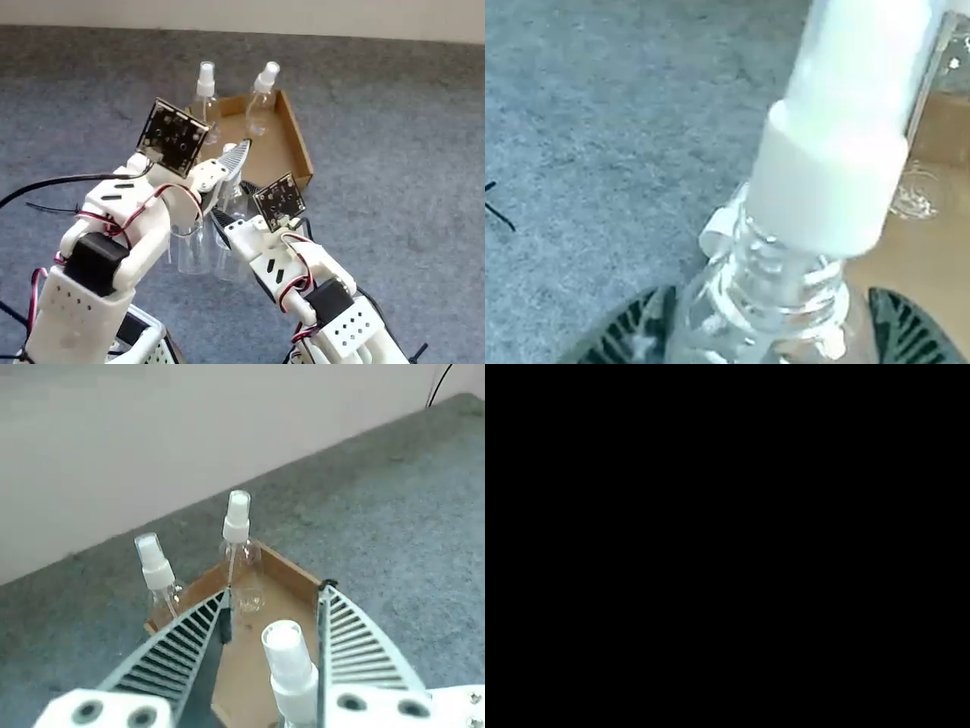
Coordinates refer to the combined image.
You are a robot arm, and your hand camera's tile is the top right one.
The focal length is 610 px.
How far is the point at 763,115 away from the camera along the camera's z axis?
356 mm

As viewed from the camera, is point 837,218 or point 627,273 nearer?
point 837,218

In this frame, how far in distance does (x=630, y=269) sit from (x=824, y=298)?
0.199 metres

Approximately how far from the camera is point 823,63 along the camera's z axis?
83 millimetres

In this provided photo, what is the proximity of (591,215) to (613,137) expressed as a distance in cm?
5.8

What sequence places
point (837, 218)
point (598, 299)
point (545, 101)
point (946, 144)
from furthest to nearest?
1. point (545, 101)
2. point (598, 299)
3. point (946, 144)
4. point (837, 218)

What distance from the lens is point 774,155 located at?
0.296 ft

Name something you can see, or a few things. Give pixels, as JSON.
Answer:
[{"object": "clear bottle", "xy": [767, 278]}]

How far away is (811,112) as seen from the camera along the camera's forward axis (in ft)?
0.280

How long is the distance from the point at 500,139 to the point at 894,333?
0.302 meters

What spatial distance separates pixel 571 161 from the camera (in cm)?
34.2

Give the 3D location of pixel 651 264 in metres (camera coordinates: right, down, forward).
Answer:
(-0.035, 0.039, 0.289)

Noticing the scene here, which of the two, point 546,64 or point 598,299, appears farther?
point 546,64

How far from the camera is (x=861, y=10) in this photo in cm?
7.9

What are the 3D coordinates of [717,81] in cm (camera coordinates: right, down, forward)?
(-0.6, -6.2, 38.2)

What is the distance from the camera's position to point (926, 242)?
11.11 inches

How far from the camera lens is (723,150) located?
33.8cm
